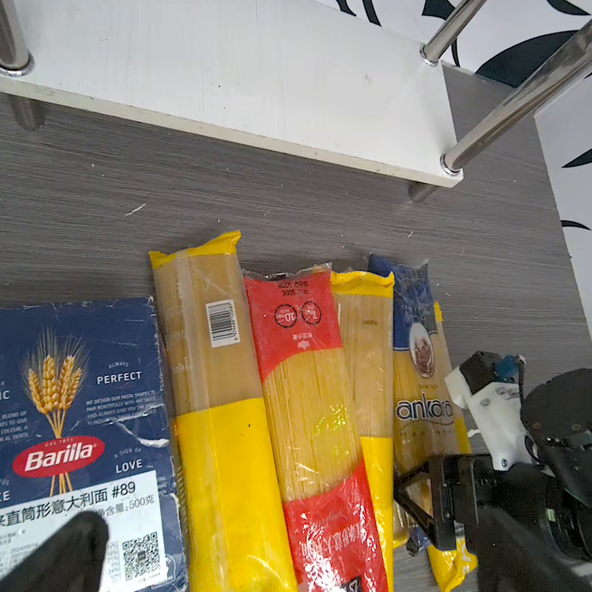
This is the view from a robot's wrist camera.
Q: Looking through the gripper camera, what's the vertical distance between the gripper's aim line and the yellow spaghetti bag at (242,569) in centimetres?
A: Down 18.6 centimeters.
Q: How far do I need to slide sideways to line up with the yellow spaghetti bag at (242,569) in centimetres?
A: Left 2.8 centimeters.
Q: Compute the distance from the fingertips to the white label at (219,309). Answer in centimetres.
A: Approximately 25.5 centimeters.
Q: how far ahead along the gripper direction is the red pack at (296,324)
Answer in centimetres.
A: Approximately 24.8 centimeters.
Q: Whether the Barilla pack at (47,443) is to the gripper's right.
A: No.
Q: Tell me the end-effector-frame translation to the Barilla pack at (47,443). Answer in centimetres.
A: Left 14.9 centimeters, down 8.9 centimeters and forward 12.2 centimeters.
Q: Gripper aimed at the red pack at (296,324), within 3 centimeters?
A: No.
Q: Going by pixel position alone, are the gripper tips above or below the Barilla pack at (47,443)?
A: Below.
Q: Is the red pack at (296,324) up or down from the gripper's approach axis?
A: Down.
